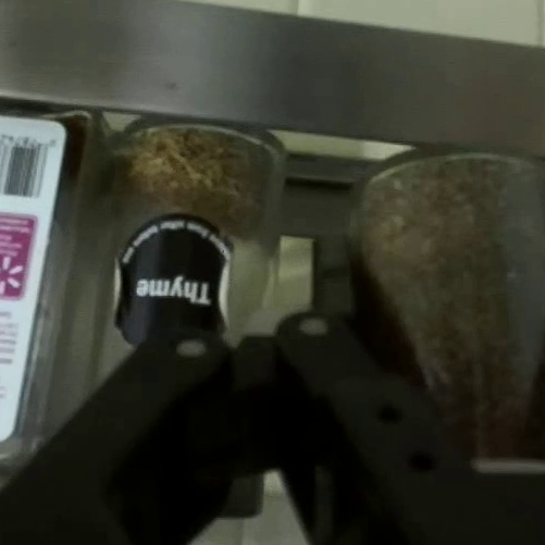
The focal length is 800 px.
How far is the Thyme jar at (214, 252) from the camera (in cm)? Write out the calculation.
Physical size ≈ 3.7 cm
Edge pixels: (115, 246), (274, 257)
Size in pixels = sqrt((274 - 115)^2 + (257 - 246)^2) = 159 px
Distance from the camera = focal length * physical size / size in pixels = 800 * 3.7 / 159 = 18.6 cm
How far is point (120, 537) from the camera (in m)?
0.085
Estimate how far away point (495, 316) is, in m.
0.138
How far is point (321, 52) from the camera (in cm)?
16.0
